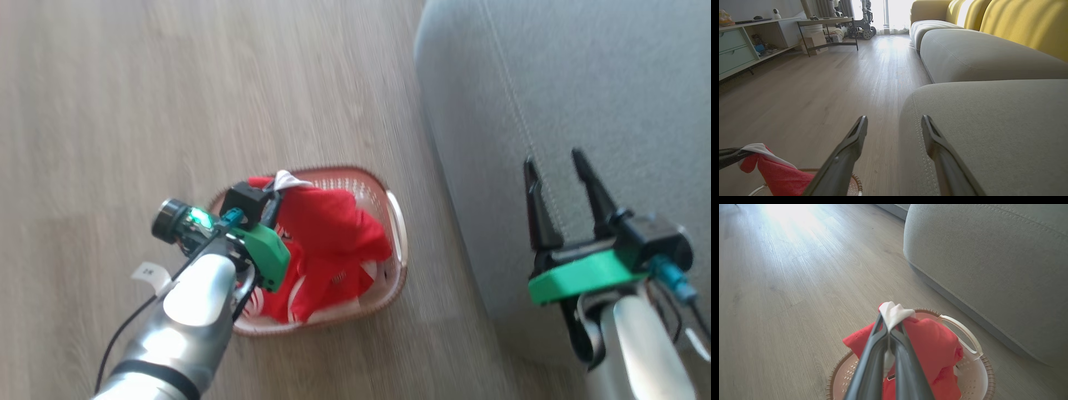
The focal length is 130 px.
### Depth estimate for the seat at (x=991, y=122), please. [cm] Number only.
26

### Need the farther of the spot at pixel (x=899, y=90) and the spot at pixel (x=761, y=36) from the camera.
spot at pixel (x=761, y=36)

### How much more remote from the camera is the spot at pixel (x=784, y=15) than the spot at pixel (x=752, y=97) in cm? Number only.
102

### How far off is the spot at pixel (x=816, y=62) from whoever took this picture in cm? Number only.
175

### Estimate depth: the spot at pixel (x=874, y=18). [cm] Number only.
335

### Find the depth of the spot at pixel (x=1002, y=89). [cm] Number only.
35

### How far from the spot at pixel (x=899, y=90) is the seat at (x=991, y=122) in cm? Number only.
85

### How far off is the spot at pixel (x=1002, y=89) from the spot at pixel (x=874, y=18) in cm? Number only.
365

